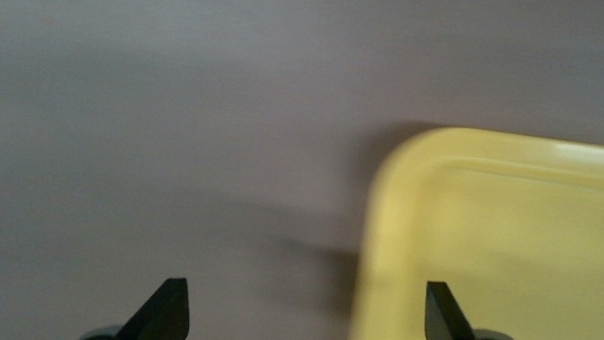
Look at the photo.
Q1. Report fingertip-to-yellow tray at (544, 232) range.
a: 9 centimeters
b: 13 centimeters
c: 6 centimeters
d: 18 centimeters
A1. b

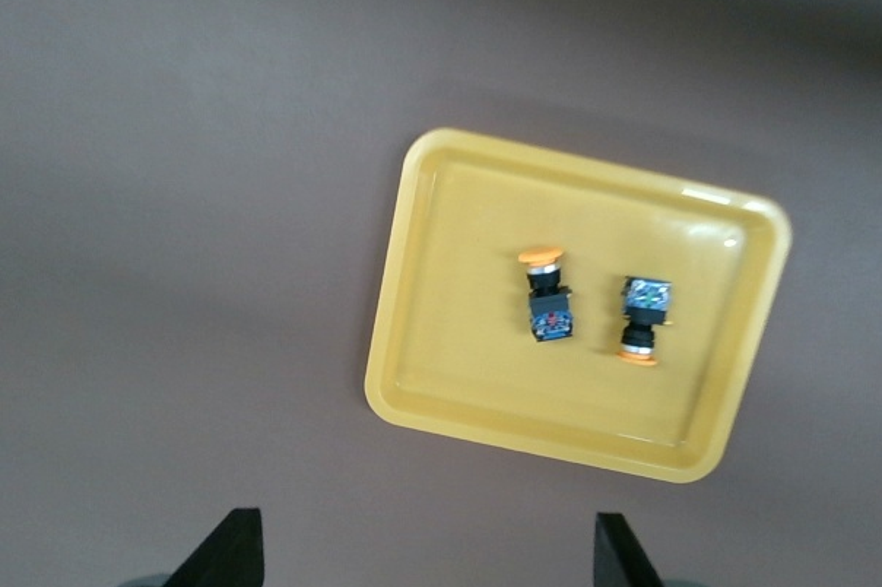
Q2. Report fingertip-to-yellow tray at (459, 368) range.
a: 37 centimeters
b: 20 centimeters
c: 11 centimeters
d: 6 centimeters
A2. a

